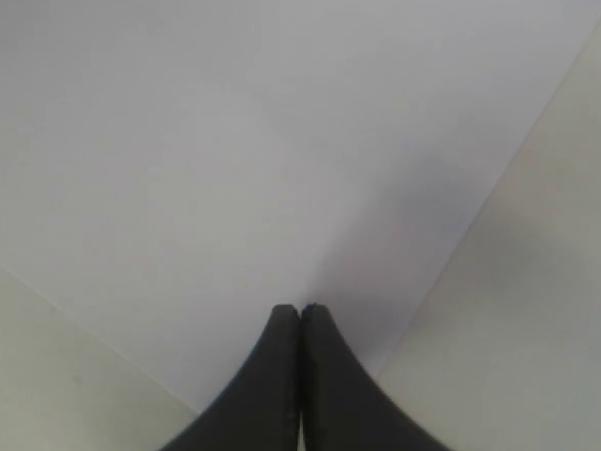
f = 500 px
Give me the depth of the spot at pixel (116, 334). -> 133 mm
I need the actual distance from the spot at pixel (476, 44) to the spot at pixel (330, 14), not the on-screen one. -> 44 mm
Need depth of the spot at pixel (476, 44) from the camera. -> 147 mm
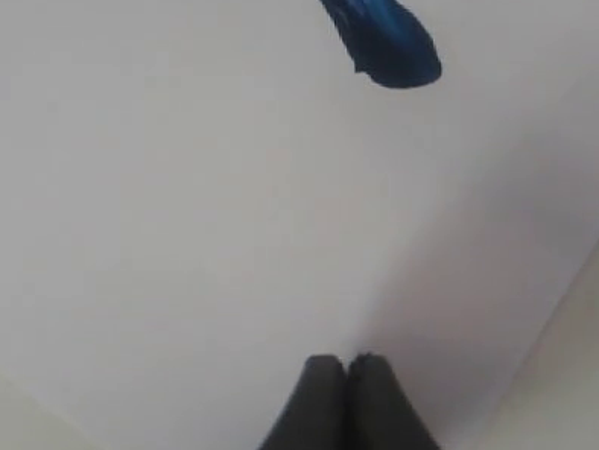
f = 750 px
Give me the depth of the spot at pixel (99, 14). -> 154 mm
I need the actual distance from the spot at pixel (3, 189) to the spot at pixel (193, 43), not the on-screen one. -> 46 mm
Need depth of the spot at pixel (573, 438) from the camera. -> 126 mm
